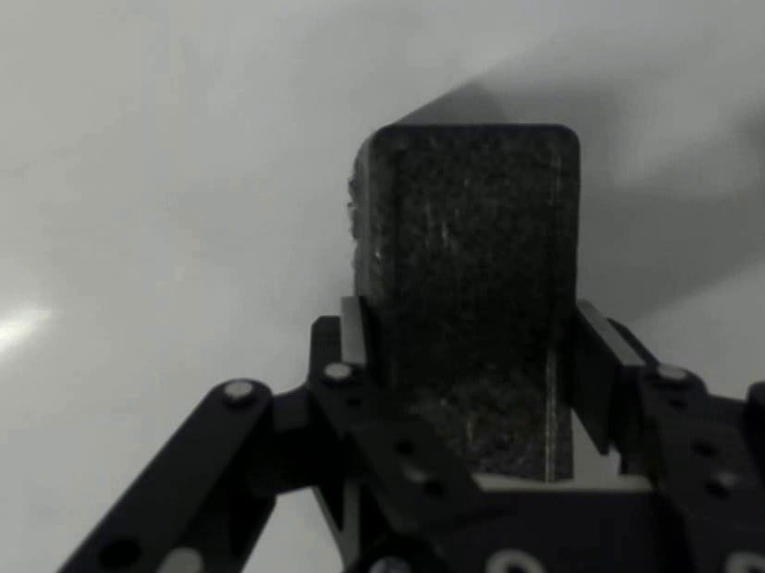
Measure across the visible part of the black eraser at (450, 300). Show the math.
Actual size: about 5.0 cm
Opposite edges: (361, 299), (574, 303)
Size in pixels = sqrt((574 - 361)^2 + (303 - 299)^2) = 213 px
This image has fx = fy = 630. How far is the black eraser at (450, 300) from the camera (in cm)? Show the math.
Distance = focal length * actual size / size in pixels = 630 * 5.0 / 213 = 14.8 cm
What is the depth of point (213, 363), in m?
0.174
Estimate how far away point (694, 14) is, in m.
0.179
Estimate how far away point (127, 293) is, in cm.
16.8
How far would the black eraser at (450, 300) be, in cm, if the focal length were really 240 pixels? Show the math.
Distance = focal length * actual size / size in pixels = 240 * 5.0 / 213 = 5.6 cm
